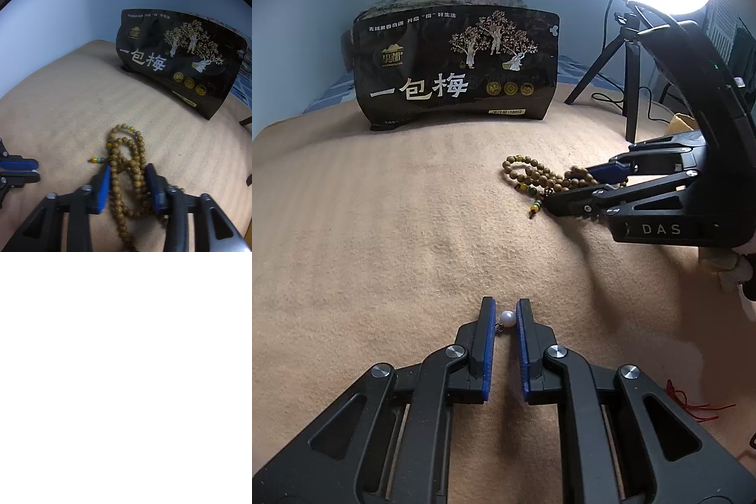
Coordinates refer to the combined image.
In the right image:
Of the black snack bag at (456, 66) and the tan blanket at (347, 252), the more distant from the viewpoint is the black snack bag.
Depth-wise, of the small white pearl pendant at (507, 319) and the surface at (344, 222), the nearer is the small white pearl pendant at (507, 319).
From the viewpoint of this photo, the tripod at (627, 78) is 242 millimetres away.
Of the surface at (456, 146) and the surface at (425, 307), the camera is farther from the surface at (456, 146).
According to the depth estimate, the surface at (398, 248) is 139 millimetres from the camera.
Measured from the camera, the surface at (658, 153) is 138 millimetres away.
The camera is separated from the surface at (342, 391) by 85 millimetres.
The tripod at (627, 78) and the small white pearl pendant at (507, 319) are 356 millimetres apart.
